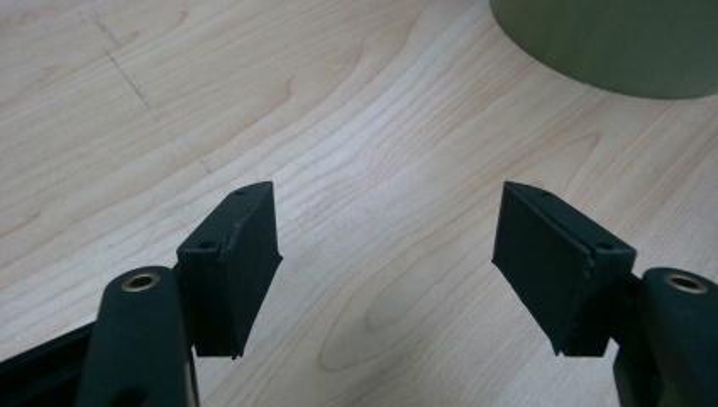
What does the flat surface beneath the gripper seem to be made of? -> It seems to be made of light wood or a wood-look laminate.
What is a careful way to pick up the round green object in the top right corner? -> Grip its sides gently and keep it upright
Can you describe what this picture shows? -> Two black gripper fingers are held open above a pale wood-grain surface, with part of a rounded olive-green object in the top right corner.
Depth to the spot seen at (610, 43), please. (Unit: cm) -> approximately 18.2 cm
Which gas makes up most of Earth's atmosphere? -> Nitrogen
